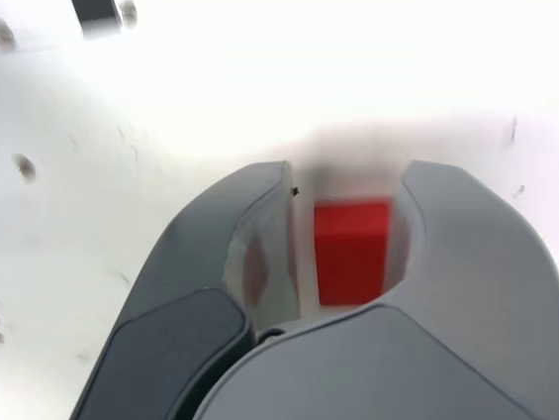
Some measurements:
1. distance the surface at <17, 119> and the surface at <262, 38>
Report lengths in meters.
0.136 meters.
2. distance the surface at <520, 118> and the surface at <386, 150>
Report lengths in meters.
0.065 meters.
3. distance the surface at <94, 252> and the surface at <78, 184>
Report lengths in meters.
0.043 meters.
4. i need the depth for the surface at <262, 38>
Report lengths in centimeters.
17.8 centimeters.
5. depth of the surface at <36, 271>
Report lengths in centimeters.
24.2 centimeters.
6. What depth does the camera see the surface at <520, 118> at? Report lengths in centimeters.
18.3 centimeters.
